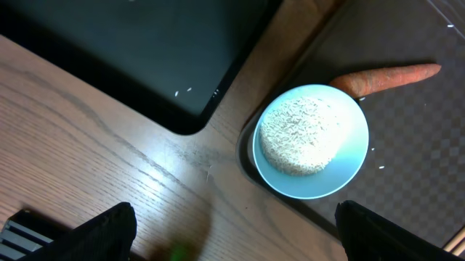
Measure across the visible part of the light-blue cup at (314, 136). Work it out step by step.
True size: about 12.0 cm
Endpoints: (268, 183), (352, 99)
Size in the image = sqrt((352 - 268)^2 + (183 - 99)^2) = 119 px
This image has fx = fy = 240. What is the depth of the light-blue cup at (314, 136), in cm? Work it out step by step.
Distance from the camera = focal length * true size / size in the image = 240 * 12.0 / 119 = 24.2 cm
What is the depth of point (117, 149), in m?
0.277
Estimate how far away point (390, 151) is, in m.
0.295
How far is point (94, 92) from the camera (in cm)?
26.2
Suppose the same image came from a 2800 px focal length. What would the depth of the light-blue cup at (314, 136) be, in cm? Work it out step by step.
Distance from the camera = focal length * true size / size in the image = 2800 * 12.0 / 119 = 282.4 cm
